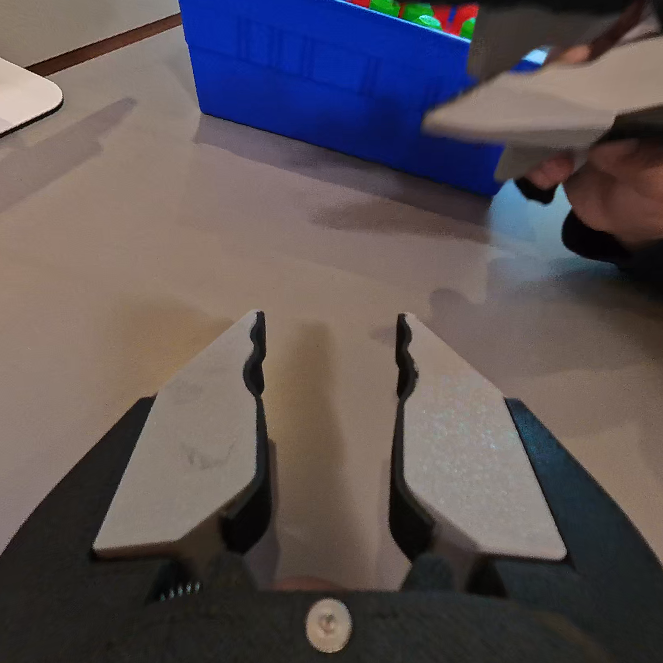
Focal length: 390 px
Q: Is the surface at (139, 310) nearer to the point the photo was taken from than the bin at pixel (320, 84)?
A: yes
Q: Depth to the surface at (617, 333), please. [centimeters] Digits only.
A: 28.0
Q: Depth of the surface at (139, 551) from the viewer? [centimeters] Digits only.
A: 6.1
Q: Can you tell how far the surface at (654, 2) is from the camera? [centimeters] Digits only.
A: 16.4
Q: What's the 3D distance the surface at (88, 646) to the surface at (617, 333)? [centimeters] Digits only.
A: 33.3
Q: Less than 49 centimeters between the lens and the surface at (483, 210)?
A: yes
